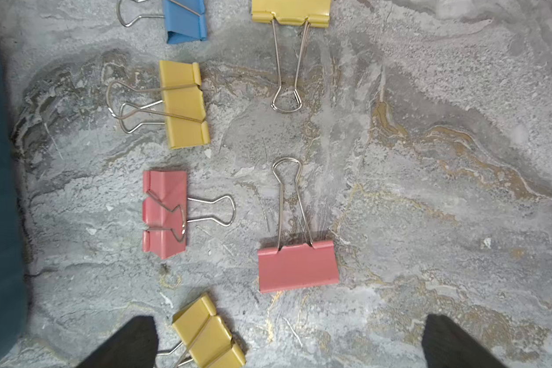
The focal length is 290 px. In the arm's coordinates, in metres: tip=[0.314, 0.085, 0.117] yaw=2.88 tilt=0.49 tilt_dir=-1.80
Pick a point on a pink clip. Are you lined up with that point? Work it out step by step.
Pink clip: pixel (299, 266)
Going straight down, the gripper lands at: (297, 249)
Offset right in the image ~ 0.001 m
Offset up in the image ~ -0.009 m
Image right, in the arm's axes = (cos(yaw), sin(yaw)) = (cos(2.88), sin(2.88)) = (-0.966, 0.259)
Image up, in the arm's axes = (-sin(yaw), cos(yaw)) = (-0.259, -0.966)
Move = offset right * image right + offset up * image up = 0.001 * (-0.966, 0.259) + (-0.009) * (-0.259, -0.966) = (0.001, 0.009) m
New position = tip + move = (0.314, 0.085) + (0.001, 0.009) = (0.315, 0.094) m
Length of the move = sqrt(0.001**2 + 0.009**2) = 0.009 m
Lined up (within 0.02 m)? 0.009 < 0.02, so yes
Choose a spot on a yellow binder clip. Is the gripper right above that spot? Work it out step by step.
Yellow binder clip: pixel (182, 98)
Going straight down, the gripper lands at: (297, 249)
Offset right in the image ~ -0.073 m
Offset up in the image ~ 0.092 m
Image right, in the arm's axes = (cos(yaw), sin(yaw)) = (cos(2.88), sin(2.88)) = (-0.966, 0.259)
Image up, in the arm's axes = (-sin(yaw), cos(yaw)) = (-0.259, -0.966)
Move = offset right * image right + offset up * image up = -0.073 * (-0.966, 0.259) + 0.092 * (-0.259, -0.966) = (0.047, -0.108) m
New position = tip + move = (0.314, 0.085) + (0.047, -0.108) = (0.361, -0.023) m
Length of the move = sqrt(0.047**2 + (-0.108)**2) = 0.118 m
Lined up (within 0.02 m)? 0.118 >= 0.02, so no
